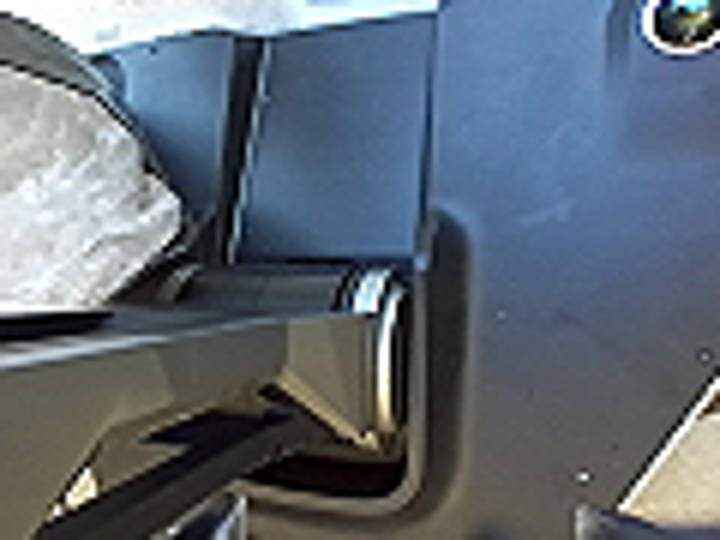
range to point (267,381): 25.9 centimetres
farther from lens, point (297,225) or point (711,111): Point (297,225)
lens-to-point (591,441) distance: 38.1 centimetres
